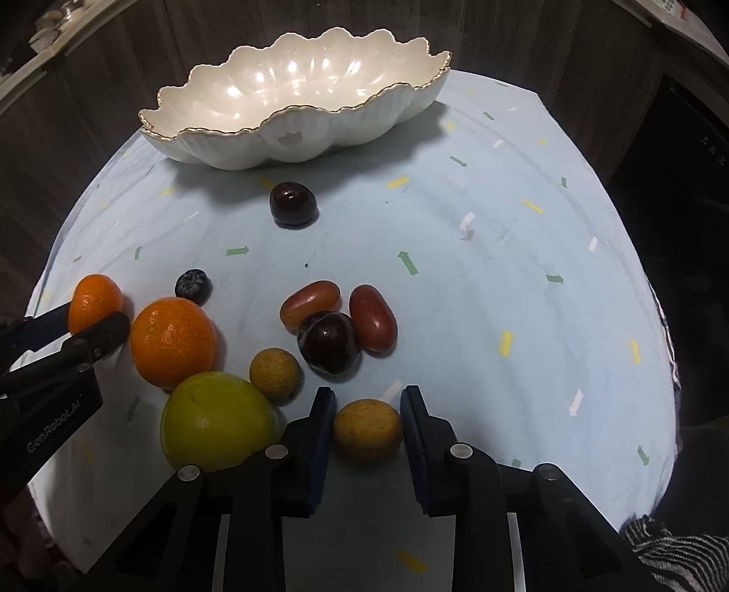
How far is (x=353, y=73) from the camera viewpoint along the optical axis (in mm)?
274

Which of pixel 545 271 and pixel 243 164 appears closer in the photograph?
pixel 545 271

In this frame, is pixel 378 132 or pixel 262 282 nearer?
pixel 262 282

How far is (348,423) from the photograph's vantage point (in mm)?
102

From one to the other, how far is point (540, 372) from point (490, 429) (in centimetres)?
3.9

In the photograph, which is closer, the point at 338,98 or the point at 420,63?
the point at 420,63

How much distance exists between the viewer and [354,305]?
0.14 m

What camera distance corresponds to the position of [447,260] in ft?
0.52

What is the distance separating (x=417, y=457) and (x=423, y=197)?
0.16 m

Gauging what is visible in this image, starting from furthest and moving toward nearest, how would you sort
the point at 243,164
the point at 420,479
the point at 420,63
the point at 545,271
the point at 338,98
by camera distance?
the point at 338,98, the point at 420,63, the point at 243,164, the point at 545,271, the point at 420,479

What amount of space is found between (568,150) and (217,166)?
1.008 ft

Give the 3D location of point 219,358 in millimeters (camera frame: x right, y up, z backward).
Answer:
(-73, -31, -135)

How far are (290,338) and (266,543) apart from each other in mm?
103

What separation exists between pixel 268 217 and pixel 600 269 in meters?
0.22

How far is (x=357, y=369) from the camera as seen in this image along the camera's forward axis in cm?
13.0

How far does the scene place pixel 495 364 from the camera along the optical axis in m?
0.13

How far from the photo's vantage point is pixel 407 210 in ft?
0.59

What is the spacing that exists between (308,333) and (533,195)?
0.607 ft

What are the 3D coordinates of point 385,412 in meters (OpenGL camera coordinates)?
(0.008, -0.043, -0.105)

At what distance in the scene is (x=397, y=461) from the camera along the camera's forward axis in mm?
109

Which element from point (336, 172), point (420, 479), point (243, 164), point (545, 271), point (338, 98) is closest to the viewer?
point (420, 479)

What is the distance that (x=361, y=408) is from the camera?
10.5cm

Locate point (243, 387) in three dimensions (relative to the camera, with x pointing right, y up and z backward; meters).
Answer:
(-0.044, -0.033, -0.098)
